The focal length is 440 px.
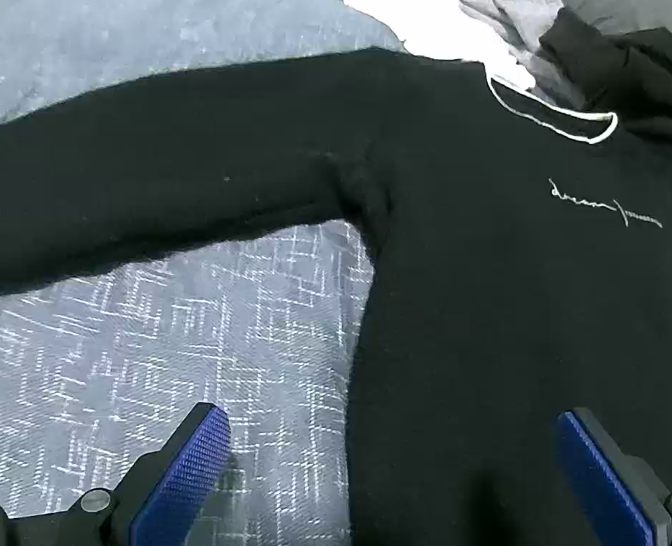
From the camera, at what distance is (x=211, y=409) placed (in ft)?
0.38

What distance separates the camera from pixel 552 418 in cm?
17.9

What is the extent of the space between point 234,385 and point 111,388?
0.161 feet

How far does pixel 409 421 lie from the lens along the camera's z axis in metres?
0.17

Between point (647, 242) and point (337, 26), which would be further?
point (337, 26)

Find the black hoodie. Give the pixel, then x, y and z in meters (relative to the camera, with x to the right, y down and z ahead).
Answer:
(534,309), at (0.105, 0.020, 0.218)

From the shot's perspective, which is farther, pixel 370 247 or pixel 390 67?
pixel 390 67

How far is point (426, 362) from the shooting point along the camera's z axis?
7.22 inches

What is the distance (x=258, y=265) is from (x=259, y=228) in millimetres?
19

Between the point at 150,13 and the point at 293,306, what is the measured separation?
34.3 cm

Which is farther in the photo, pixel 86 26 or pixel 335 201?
pixel 86 26

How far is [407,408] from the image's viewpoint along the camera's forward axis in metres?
0.17

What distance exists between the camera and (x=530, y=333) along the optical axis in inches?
8.19

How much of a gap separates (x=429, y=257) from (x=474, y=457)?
0.324 feet

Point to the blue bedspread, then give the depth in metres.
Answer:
(30, 367), 0.141 metres

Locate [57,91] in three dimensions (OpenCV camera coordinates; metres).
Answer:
(-0.194, -0.122, 0.241)

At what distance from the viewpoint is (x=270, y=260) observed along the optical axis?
0.20m

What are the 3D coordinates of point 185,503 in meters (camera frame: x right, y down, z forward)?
(-0.036, 0.052, 0.088)

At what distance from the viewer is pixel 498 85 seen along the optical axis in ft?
1.32
